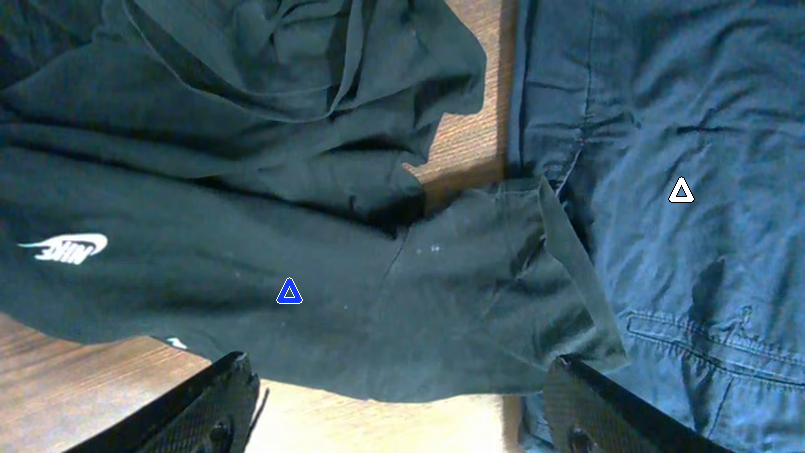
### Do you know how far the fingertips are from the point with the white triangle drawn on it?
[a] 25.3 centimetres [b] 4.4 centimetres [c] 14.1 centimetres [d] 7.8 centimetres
[a] 25.3 centimetres

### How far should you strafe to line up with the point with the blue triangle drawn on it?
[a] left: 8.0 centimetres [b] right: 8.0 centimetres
[a] left: 8.0 centimetres

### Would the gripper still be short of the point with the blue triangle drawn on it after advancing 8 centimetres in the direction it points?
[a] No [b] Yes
[b] Yes

